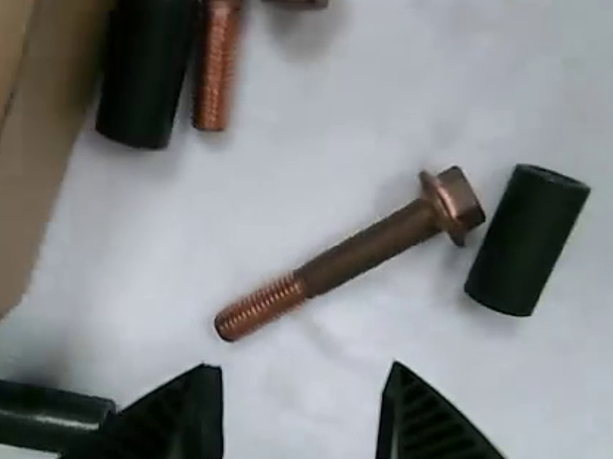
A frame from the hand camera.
Teleop here, how wide is the loose sleeve so I can set the jaws? Answer: Approximately 1.8 cm.
how far is the loose sleeve at x=525, y=239 from the copper bolt at x=353, y=252 in real life Answer: Approximately 4.3 cm.
What is the longest measurement of the loose sleeve? Answer: Approximately 3.7 cm.
